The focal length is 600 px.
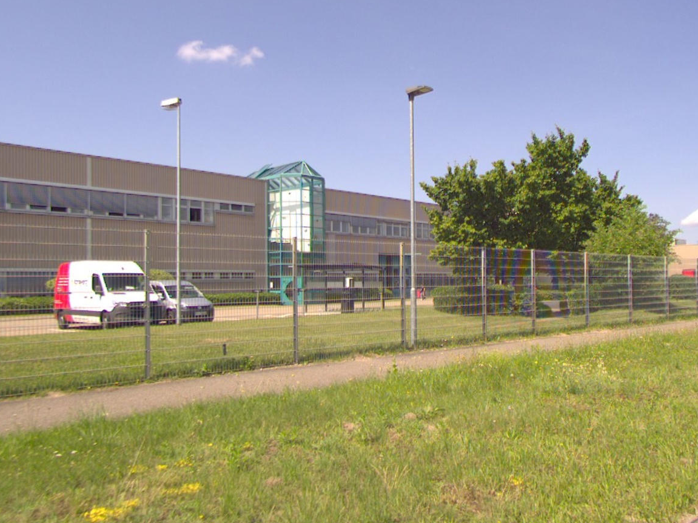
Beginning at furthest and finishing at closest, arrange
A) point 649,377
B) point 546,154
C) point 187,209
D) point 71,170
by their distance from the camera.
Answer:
point 187,209 > point 71,170 > point 546,154 > point 649,377

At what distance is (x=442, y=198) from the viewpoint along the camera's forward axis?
3010 centimetres

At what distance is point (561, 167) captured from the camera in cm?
2707

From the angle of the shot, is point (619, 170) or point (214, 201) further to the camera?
point (214, 201)

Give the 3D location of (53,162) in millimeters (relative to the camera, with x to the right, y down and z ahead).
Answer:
(-19079, -6134, 39271)

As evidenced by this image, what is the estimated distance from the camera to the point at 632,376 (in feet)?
28.3

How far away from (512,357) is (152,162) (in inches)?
1547

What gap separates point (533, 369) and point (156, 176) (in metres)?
39.9

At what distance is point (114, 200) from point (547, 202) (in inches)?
1128

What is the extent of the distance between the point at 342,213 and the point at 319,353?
47.6 meters

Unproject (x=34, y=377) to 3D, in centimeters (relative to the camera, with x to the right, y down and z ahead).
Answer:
(-417, 148, 803)

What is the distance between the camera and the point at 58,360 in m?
8.84

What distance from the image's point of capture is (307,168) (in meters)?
51.3

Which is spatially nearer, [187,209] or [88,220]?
[88,220]

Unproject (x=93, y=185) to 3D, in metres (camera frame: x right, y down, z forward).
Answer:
(-17.24, -4.97, 41.00)

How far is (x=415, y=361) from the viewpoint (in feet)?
33.2

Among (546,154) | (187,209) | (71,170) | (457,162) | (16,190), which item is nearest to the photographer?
(546,154)

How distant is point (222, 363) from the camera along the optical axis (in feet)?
30.3

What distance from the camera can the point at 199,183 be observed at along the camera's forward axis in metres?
46.7

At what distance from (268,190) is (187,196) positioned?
1334cm

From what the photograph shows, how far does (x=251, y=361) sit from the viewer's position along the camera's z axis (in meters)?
9.49

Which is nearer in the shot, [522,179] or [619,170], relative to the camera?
[522,179]

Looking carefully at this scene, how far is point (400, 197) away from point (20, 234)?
37025mm
